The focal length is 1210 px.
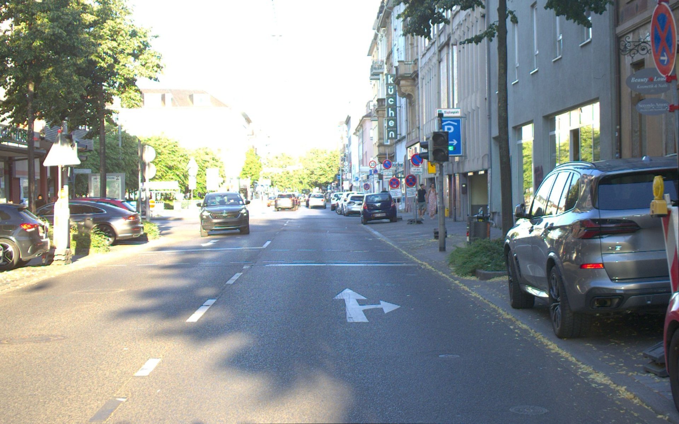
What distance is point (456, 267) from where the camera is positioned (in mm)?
23666

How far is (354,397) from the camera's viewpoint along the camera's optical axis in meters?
8.93

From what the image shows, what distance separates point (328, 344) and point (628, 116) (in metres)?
15.6

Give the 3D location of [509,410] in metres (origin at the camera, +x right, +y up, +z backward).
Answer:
(1.22, -1.43, -8.63)

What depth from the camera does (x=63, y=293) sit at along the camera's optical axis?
62.4 ft

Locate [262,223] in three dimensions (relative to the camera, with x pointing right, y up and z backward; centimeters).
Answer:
(-285, -58, -4612)

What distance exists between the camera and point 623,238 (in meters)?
11.3

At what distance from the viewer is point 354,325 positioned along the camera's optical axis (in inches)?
534

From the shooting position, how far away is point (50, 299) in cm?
1803

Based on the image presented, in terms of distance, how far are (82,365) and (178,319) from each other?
11.8 ft

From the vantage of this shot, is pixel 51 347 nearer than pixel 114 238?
Yes

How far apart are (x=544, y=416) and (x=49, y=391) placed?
3.73 meters

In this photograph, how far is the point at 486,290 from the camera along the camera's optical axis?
59.0ft

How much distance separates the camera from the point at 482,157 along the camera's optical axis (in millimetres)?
49129

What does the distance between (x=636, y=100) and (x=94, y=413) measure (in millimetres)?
19226

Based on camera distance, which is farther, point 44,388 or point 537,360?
point 537,360

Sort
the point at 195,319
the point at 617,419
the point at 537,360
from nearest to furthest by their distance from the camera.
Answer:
1. the point at 617,419
2. the point at 537,360
3. the point at 195,319

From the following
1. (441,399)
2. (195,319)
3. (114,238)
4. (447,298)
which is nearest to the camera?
(441,399)

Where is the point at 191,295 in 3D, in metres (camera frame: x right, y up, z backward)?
(-2.15, -1.28, -17.80)

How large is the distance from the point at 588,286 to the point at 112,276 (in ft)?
43.2

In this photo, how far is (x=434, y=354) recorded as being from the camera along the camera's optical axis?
11.4 metres

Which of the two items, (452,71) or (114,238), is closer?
(114,238)

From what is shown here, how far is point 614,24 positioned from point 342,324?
15.1 m
